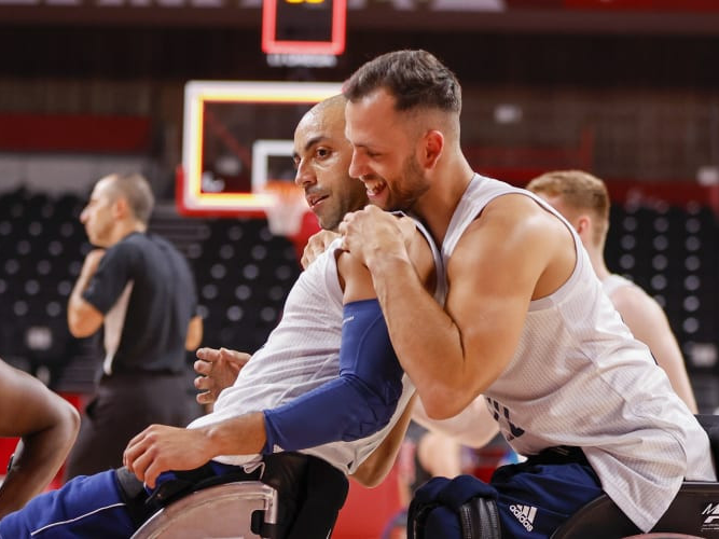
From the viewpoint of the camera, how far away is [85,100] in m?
16.6

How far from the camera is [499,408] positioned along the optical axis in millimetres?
2473

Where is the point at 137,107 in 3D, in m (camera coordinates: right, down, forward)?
(-3.57, -2.61, 16.58)

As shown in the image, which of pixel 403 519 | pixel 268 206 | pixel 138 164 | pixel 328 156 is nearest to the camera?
pixel 328 156

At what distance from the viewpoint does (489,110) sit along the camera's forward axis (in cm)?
1620

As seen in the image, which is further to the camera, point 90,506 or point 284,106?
point 284,106

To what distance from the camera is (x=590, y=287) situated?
233 centimetres

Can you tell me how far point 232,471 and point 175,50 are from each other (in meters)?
15.1

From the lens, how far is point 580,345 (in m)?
2.29

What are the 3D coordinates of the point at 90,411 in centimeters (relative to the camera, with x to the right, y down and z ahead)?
(-116, 61, 445)

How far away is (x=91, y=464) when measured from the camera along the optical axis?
14.3ft

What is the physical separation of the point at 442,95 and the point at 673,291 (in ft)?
40.0

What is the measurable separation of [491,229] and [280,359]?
56 cm

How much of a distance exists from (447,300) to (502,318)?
0.13 metres

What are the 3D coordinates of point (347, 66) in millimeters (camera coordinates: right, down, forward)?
(-186, -3193, 16203)

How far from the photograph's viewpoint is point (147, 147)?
15.9 m

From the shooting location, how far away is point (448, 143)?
2.40 meters

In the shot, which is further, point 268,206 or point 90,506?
point 268,206

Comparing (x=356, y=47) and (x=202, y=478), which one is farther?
(x=356, y=47)

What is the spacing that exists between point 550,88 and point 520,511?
14878 mm

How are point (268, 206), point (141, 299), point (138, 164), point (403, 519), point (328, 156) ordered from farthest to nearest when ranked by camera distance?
point (138, 164)
point (268, 206)
point (403, 519)
point (141, 299)
point (328, 156)

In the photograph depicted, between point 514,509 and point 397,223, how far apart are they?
67cm

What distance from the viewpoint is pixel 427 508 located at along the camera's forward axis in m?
2.24
